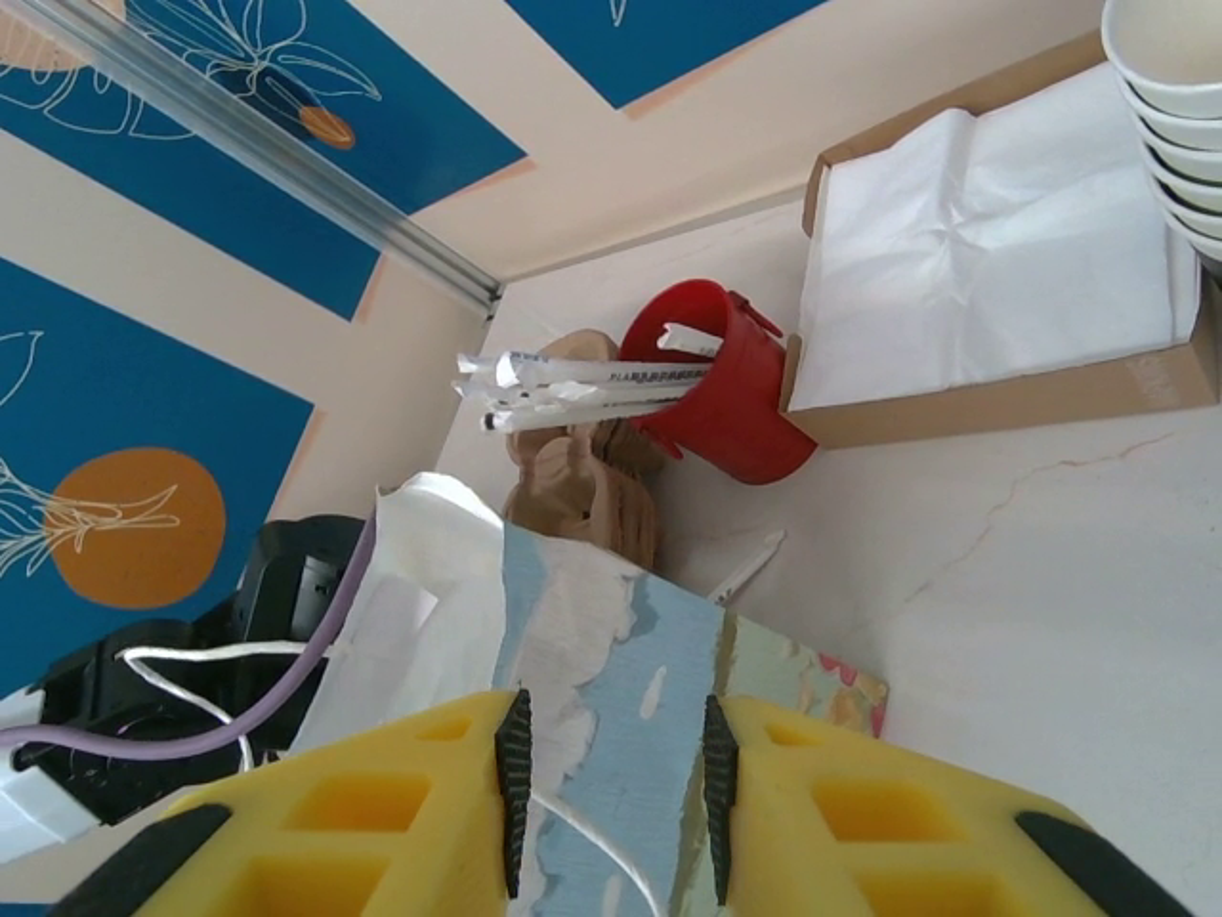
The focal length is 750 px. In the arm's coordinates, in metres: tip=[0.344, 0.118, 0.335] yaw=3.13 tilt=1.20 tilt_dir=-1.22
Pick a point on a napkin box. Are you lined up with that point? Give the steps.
Napkin box: pixel (1173, 377)
Where the gripper would land if it went straight down: (1177, 888)
Error right in the picture ≈ 0.075 m
Error up in the picture ≈ 0.194 m
Picture right, in the arm's axes = (cos(yaw), sin(yaw)) = (cos(3.13), sin(3.13)) = (-1.000, 0.012)
Picture up, in the arm's axes = (-sin(yaw), cos(yaw)) = (-0.012, -1.000)
Move = error right × picture right + error up × picture up = 0.075 × (-1.000, 0.012) + 0.194 × (-0.012, -1.000) = (-0.077, -0.193) m
New position = tip + move = (0.344, 0.118) + (-0.077, -0.193) = (0.267, -0.075) m
Length of the move = √((-0.077)² + (-0.193)²) = 0.208 m
Lined up (within 0.02 m)? 0.208 ≥ 0.02, so no
